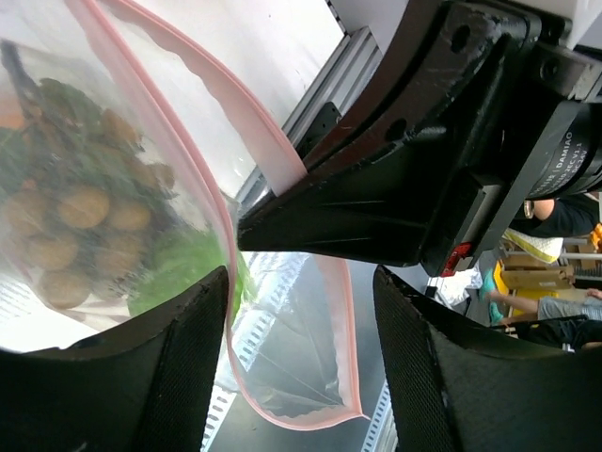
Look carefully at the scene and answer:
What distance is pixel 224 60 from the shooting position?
1.559ft

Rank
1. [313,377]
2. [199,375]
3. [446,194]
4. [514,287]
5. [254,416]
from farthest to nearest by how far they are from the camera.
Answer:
[514,287] > [313,377] > [254,416] > [446,194] > [199,375]

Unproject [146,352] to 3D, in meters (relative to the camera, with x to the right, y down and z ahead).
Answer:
(-0.031, 0.024, 0.072)

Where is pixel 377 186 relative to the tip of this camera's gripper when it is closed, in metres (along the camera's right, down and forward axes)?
(0.032, -0.035, 0.003)

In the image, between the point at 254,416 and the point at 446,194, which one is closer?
the point at 446,194

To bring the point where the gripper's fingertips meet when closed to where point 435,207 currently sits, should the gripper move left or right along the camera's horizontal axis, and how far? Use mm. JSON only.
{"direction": "right", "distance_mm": 56}

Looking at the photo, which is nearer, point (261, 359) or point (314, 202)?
point (314, 202)

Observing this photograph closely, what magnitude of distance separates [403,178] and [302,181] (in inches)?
1.65

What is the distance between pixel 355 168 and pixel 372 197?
0.019 metres

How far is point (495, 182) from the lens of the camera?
0.137 m

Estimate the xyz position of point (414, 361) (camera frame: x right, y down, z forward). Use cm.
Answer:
(3.0, 3.5, 9.8)

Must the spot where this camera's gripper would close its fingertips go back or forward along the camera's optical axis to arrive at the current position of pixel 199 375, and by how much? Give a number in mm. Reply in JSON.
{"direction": "back", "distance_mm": 41}

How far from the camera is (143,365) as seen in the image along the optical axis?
7.1cm

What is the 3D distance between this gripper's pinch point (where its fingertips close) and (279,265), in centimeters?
39.4

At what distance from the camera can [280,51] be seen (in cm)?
54.9

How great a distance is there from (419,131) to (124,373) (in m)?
0.115

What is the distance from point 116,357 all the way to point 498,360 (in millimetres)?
63

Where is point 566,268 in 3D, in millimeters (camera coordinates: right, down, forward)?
(2797, 426, 3877)

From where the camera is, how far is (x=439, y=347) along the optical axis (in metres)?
0.079

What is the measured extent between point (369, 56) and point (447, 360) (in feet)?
2.424

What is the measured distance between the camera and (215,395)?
0.462 meters

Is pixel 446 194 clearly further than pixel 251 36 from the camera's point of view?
No

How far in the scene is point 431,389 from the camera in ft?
0.279

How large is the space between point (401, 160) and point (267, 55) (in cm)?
45.7

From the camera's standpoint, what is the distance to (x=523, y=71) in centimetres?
12.0

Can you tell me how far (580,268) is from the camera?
3.841m

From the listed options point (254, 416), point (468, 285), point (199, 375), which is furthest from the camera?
point (468, 285)
